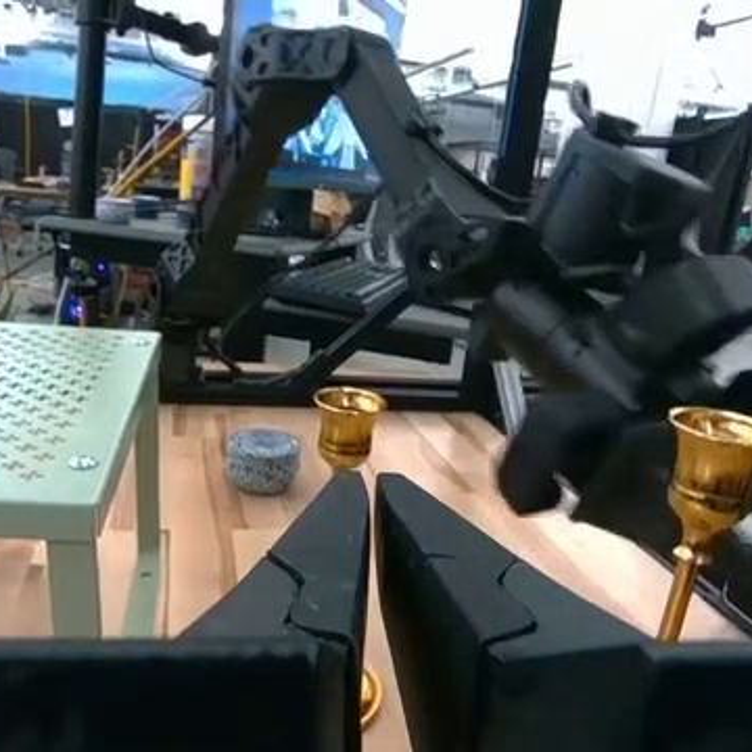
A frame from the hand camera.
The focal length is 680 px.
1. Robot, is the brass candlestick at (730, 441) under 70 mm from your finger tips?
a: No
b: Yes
a: No
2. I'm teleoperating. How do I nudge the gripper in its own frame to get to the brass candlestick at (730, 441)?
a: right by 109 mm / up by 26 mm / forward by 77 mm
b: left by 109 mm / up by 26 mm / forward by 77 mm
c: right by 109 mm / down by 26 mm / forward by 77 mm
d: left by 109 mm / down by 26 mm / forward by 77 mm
c: right by 109 mm / down by 26 mm / forward by 77 mm
